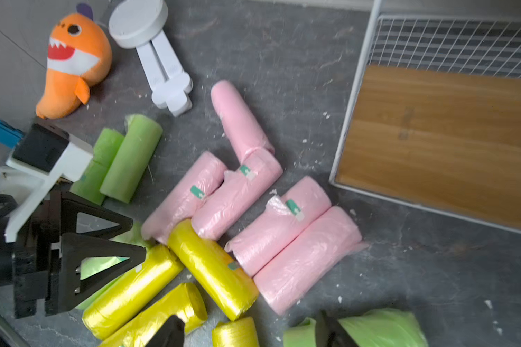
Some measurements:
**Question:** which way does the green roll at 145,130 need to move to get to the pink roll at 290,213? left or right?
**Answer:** right

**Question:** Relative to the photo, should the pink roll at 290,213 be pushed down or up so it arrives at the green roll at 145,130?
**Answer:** up

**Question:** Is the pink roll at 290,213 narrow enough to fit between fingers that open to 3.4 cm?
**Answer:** no

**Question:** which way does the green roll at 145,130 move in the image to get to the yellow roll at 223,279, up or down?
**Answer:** down

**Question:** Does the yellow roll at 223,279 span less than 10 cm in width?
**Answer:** yes

